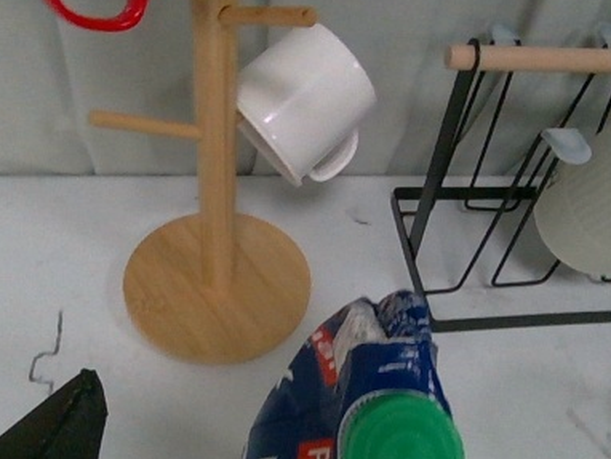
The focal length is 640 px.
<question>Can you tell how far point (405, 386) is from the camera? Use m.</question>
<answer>0.158 m</answer>
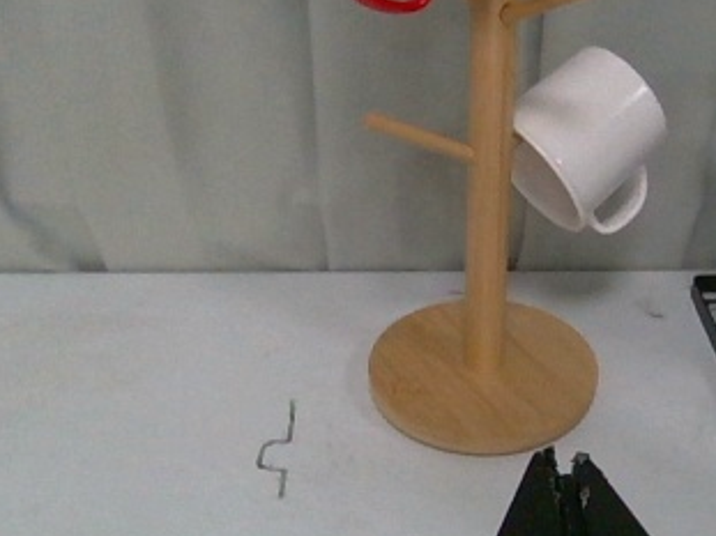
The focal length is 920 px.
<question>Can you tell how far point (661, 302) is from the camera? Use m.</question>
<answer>0.563 m</answer>
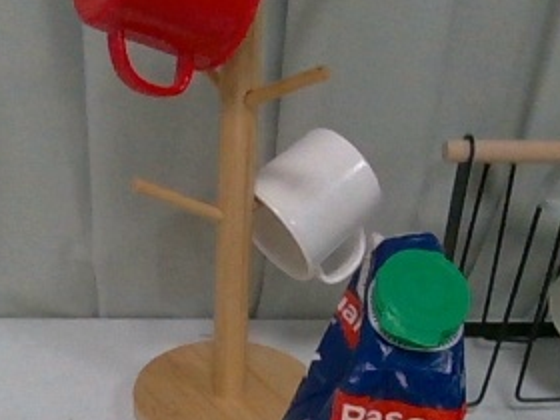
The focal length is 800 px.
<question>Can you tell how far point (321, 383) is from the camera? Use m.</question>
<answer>0.274 m</answer>
